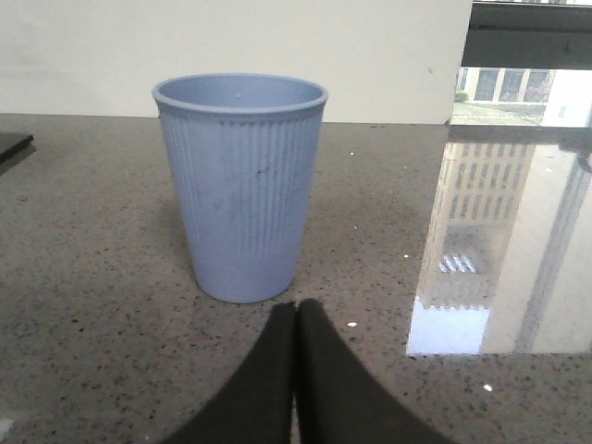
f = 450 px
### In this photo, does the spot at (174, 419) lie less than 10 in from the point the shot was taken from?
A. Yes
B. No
A. Yes

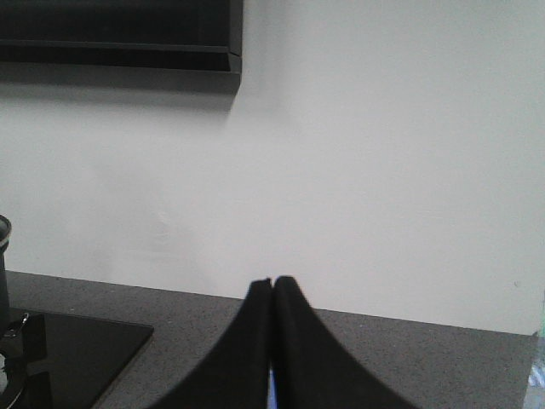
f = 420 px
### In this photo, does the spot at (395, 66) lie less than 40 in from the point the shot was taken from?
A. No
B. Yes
B. Yes

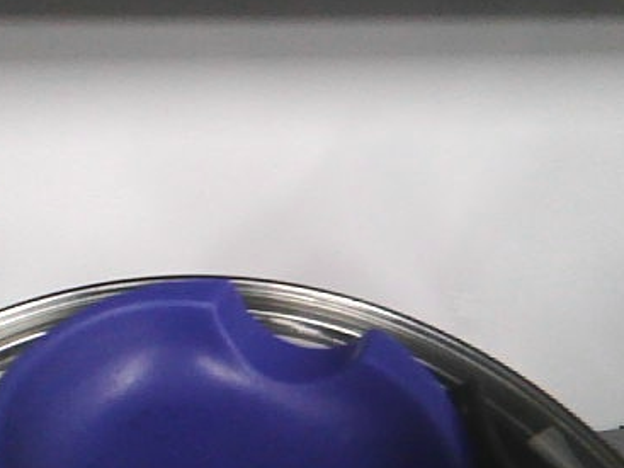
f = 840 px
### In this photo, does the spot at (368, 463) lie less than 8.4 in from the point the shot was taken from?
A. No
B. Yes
B. Yes

